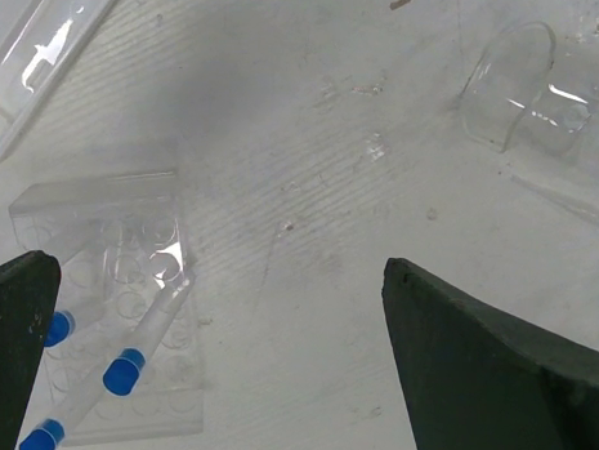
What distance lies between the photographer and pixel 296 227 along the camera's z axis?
299 mm

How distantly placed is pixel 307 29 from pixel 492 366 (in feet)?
0.696

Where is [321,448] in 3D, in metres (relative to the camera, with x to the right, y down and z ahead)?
(0.012, 0.137, 0.351)

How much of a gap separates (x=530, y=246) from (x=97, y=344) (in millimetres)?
247

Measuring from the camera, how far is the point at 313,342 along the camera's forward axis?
324 mm

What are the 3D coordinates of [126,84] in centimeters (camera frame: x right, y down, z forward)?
(-8.4, -6.8, 26.0)

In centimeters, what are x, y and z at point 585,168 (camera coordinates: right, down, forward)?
(15.1, -3.0, 31.2)

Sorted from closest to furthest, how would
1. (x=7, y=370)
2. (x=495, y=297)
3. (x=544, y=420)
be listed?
(x=544, y=420), (x=7, y=370), (x=495, y=297)

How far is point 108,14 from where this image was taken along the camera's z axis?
249 millimetres

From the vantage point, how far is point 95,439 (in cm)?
32.5

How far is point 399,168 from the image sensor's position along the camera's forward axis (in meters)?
0.297

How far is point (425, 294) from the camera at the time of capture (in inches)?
4.72

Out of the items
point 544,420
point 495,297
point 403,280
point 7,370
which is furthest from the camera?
point 495,297

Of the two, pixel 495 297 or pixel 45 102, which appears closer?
pixel 45 102

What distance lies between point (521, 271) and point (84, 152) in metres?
0.246

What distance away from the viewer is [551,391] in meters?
0.074

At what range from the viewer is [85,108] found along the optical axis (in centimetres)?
26.1

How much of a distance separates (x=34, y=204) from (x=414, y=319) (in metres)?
0.219

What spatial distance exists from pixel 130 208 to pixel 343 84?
0.408ft

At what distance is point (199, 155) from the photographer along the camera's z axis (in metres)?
0.278

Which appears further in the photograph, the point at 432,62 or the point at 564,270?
the point at 564,270

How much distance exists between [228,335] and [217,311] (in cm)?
1.7

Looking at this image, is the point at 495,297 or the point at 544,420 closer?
the point at 544,420
